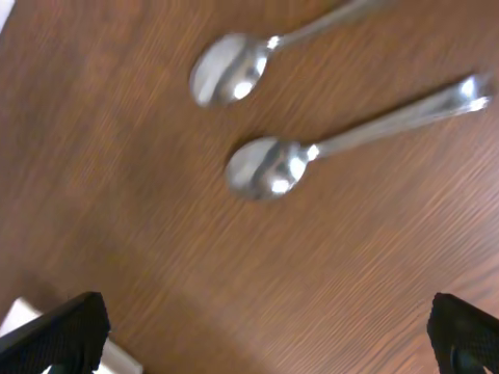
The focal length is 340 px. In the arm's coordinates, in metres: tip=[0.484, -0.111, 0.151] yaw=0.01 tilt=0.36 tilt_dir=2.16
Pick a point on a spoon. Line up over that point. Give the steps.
Spoon: pixel (265, 167)
Going straight down, the gripper lands at: (308, 207)
Offset right in the image: about -0.031 m
Offset up in the image: about 0.029 m
Image right, in the arm's axes = (cos(yaw), sin(yaw)) = (cos(0.01), sin(0.01)) = (1.000, 0.010)
Image up, in the arm's axes = (-sin(yaw), cos(yaw)) = (-0.010, 1.000)
Move = offset right * image right + offset up * image up = -0.031 * (1.000, 0.010) + 0.029 * (-0.010, 1.000) = (-0.031, 0.029) m
Target = tip + move = (0.484, -0.111) + (-0.031, 0.029) = (0.453, -0.082) m
Distance to move = sqrt((-0.031)^2 + 0.029^2) = 0.042 m
Lined up before moving (within 0.02 m)? 0.042 >= 0.02, so no
